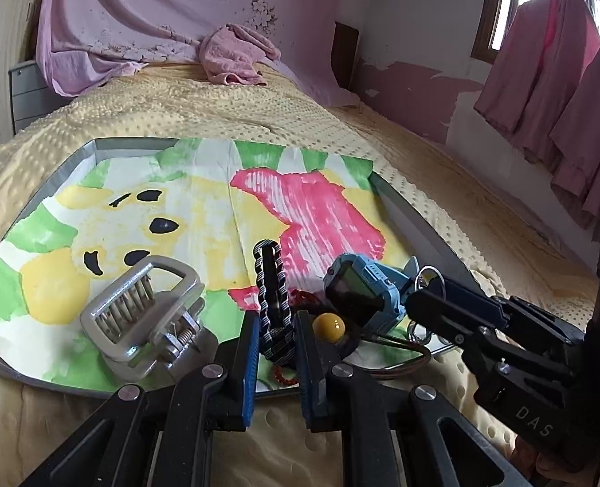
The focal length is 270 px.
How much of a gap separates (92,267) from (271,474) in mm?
159

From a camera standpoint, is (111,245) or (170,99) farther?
(170,99)

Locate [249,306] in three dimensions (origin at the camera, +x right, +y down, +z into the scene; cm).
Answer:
(-3.0, 3.8, 16.0)

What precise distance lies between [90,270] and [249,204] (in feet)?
0.498

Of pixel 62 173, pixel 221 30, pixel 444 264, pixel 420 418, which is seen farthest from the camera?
pixel 221 30

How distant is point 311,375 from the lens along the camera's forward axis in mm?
78

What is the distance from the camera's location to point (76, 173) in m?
0.185

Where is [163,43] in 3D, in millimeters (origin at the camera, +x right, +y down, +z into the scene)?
(-562, -875, 831)

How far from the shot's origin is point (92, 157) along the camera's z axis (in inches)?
8.32

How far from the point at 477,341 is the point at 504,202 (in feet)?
3.189

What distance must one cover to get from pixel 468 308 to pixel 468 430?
111 mm

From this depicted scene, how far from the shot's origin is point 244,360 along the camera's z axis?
0.083 metres

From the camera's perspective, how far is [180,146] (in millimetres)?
254

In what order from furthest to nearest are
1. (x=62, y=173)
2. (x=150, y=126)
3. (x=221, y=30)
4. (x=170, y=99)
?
(x=221, y=30), (x=170, y=99), (x=150, y=126), (x=62, y=173)

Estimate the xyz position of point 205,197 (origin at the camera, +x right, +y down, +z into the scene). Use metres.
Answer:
(-0.085, -0.042, 0.236)

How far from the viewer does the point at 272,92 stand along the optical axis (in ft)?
2.585

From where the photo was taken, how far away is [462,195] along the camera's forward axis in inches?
27.49

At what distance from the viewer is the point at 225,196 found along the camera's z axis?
24.7 cm

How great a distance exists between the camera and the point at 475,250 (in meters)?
0.337

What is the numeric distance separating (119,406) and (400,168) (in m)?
0.787

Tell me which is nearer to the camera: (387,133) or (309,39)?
(387,133)

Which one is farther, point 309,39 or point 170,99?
point 309,39

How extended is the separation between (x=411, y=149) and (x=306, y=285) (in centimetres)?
92.8
